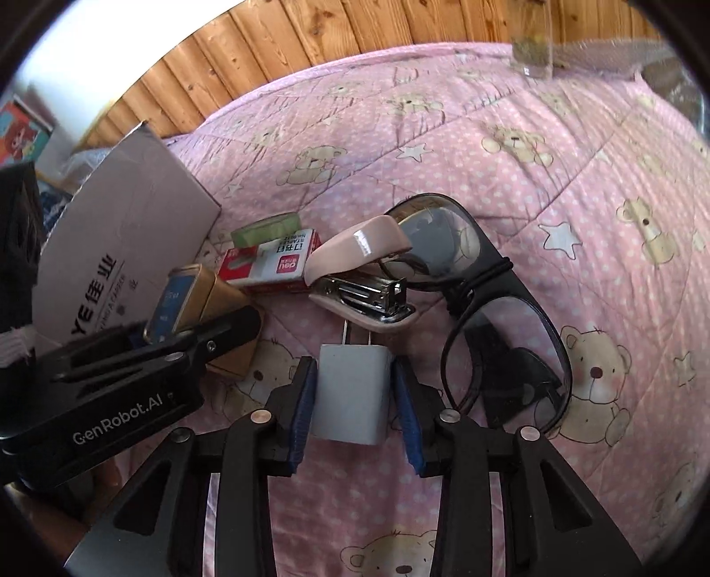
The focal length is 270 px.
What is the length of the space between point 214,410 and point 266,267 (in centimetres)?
9.4

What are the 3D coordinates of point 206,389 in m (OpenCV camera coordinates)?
(-0.092, 0.061, 0.149)

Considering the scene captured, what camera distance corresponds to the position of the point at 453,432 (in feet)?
0.22

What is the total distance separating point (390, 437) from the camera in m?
0.11

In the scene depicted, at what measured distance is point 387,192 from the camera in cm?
17.6

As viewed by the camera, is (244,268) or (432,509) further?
(244,268)

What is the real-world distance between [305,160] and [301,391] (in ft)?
0.69

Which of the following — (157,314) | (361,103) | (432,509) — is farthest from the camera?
(361,103)

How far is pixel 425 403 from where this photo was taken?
0.08 metres

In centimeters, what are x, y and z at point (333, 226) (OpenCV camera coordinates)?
(-1.2, -4.4, 17.6)

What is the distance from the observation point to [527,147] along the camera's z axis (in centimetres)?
16.1

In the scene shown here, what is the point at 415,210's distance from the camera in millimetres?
154

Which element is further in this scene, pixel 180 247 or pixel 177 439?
pixel 180 247

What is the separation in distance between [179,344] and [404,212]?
0.14 m

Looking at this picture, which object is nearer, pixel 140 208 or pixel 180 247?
pixel 140 208

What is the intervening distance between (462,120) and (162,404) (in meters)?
0.28

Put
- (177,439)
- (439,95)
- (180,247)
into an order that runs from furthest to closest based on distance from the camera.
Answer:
(439,95) → (180,247) → (177,439)

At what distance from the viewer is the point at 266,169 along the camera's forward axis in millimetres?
244

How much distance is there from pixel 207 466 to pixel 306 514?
7.2cm

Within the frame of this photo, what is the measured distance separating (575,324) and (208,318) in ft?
0.60

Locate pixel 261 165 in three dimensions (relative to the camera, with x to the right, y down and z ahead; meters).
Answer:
(-0.094, -0.133, 0.251)

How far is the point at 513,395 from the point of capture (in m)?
0.10

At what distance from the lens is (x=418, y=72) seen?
10.88 inches
